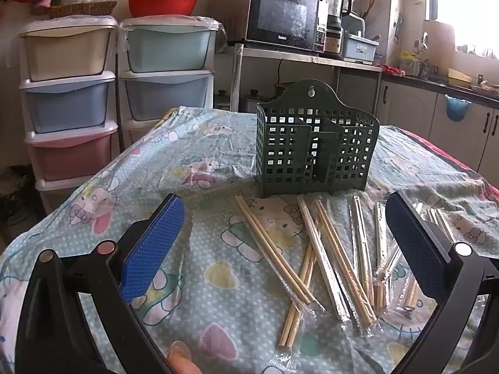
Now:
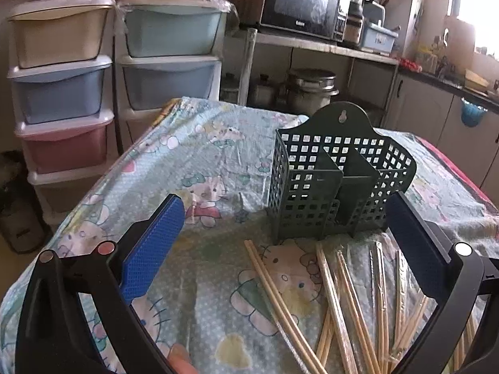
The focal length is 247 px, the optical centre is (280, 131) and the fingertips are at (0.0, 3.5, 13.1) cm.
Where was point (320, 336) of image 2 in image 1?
[302, 263]
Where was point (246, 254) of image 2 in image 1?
[236, 204]
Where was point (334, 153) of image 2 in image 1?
[308, 123]
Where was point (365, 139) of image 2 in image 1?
[335, 111]
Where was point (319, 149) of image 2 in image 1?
[295, 120]
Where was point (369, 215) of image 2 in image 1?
[344, 173]
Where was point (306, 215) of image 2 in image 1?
[286, 170]
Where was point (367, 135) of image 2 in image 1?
[336, 108]
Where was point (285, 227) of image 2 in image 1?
[268, 182]
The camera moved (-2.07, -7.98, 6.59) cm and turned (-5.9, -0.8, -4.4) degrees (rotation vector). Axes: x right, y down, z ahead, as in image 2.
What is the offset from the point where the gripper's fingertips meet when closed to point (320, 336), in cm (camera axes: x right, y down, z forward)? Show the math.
Match in image 1: (302, 263)
Lens distortion: too large to triangulate
Depth ≈ 16.9 cm
Right of the camera ≈ 3.7 cm
Down from the camera ≈ 19.2 cm
From the fingertips = (right, down, depth) - fingertips = (3.7, 19.2, 16.9) - (0.0, 3.5, 13.1) = (3.7, 15.7, 3.8) cm
Between the fingers? no
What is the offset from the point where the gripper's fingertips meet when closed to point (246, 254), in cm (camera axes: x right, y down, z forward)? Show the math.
Match in image 1: (236, 204)
Lens distortion: too large to triangulate
Depth ≈ 25.5 cm
Right of the camera ≈ -3.9 cm
Down from the camera ≈ 14.0 cm
From the fingertips = (right, down, depth) - fingertips = (-3.9, 14.0, 25.5) - (0.0, 3.5, 13.1) = (-3.9, 10.5, 12.4) cm
Between the fingers? no
